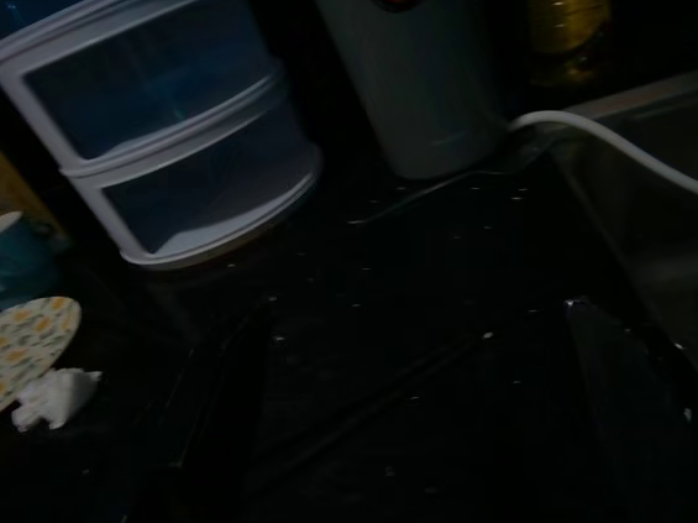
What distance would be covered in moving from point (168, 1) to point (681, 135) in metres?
0.47

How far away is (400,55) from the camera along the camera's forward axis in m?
0.36

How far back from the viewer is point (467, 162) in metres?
0.41

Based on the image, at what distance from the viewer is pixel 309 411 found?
0.26 meters

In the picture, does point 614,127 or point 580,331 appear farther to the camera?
point 614,127

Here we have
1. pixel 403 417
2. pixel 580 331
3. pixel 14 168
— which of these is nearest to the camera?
pixel 580 331

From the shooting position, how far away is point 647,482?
7.4 centimetres

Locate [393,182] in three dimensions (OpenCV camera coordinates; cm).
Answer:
(4.0, -7.0, 44.5)

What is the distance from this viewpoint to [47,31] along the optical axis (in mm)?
359

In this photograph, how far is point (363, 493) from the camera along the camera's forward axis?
21.3 centimetres

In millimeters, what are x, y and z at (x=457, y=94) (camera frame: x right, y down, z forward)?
(84, -128, 377)

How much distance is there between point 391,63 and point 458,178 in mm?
105

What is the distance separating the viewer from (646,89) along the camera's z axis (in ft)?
1.50

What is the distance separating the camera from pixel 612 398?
0.09m

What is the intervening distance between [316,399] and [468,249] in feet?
0.46

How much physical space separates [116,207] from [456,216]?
295 millimetres

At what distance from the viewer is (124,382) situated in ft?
1.16

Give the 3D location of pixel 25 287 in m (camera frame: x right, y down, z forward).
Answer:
(-0.329, 0.026, 0.524)

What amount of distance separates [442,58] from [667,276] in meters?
0.35

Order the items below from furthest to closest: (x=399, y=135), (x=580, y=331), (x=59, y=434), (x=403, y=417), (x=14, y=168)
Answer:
(x=14, y=168)
(x=399, y=135)
(x=59, y=434)
(x=403, y=417)
(x=580, y=331)

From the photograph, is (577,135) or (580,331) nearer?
(580,331)

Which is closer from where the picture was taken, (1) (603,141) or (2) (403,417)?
(2) (403,417)
